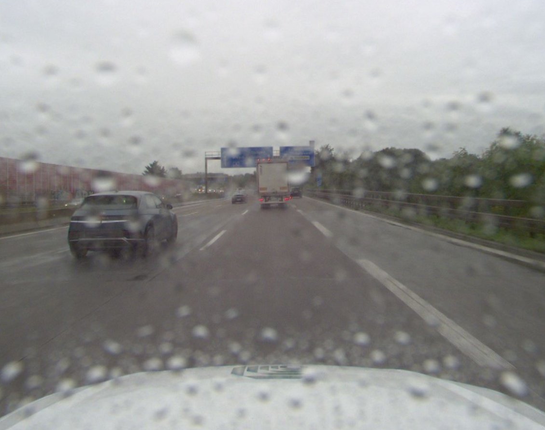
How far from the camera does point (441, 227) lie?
16.7 metres

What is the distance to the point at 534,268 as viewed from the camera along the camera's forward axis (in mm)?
8895

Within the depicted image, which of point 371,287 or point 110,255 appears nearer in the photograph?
point 371,287

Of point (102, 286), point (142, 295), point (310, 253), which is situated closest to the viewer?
point (142, 295)

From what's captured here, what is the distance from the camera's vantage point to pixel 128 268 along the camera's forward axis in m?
9.61

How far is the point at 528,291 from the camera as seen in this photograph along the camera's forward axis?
22.8 feet

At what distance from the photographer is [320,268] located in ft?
30.0

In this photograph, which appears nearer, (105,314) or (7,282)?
(105,314)

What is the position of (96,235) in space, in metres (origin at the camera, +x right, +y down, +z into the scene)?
(-3.48, 0.38, 9.23)

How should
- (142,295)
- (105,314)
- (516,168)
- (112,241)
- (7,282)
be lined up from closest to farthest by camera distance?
(105,314), (142,295), (7,282), (112,241), (516,168)

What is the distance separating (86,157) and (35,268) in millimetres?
2369

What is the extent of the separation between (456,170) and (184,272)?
81.1 ft

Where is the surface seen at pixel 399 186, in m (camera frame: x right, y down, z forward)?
(9.12, -2.08, 33.90)

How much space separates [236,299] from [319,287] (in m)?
1.45

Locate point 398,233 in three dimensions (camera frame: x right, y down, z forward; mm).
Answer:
(4142, 579, 15617)

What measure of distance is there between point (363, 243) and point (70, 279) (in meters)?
7.77

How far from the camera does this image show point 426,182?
102ft

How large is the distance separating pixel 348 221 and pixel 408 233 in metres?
6.26

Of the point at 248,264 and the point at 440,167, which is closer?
the point at 248,264

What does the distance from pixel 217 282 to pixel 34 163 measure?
60407 mm

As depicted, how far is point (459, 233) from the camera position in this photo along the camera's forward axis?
14601 millimetres

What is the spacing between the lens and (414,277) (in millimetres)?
8208

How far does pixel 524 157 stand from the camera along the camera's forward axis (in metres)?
20.7
